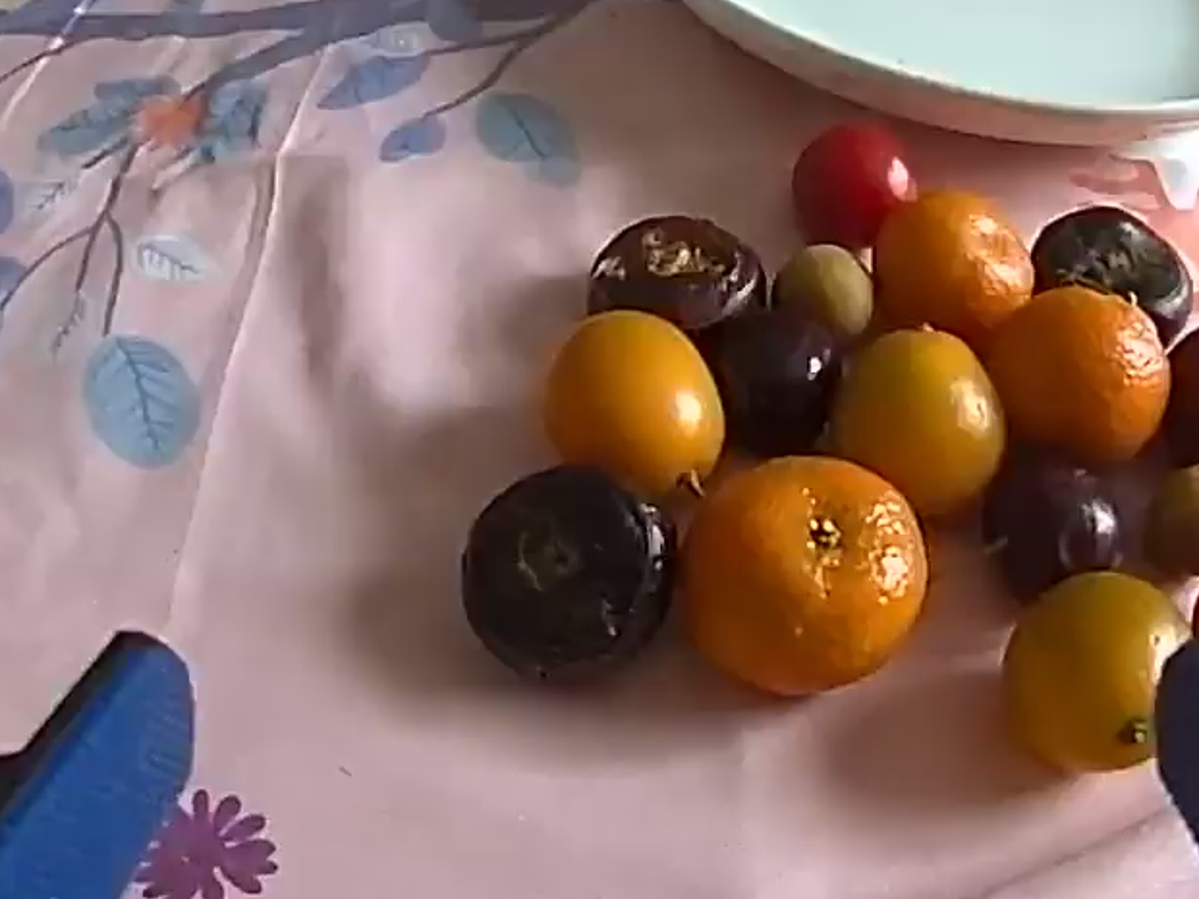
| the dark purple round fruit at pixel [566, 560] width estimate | 4 centimeters |
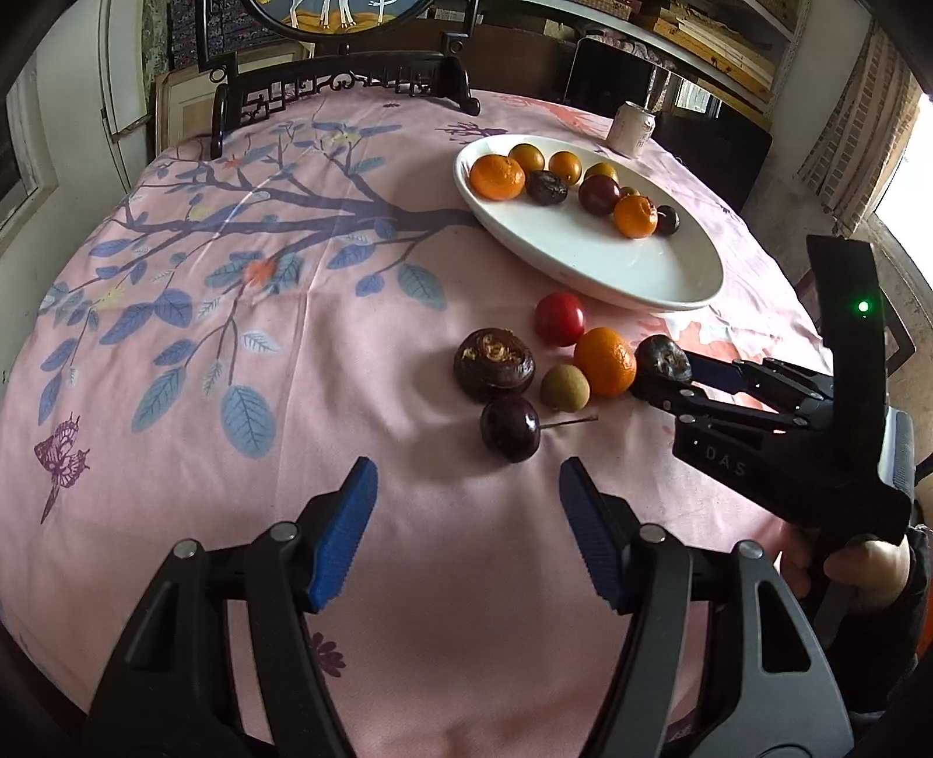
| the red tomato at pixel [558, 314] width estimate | 3 centimeters |
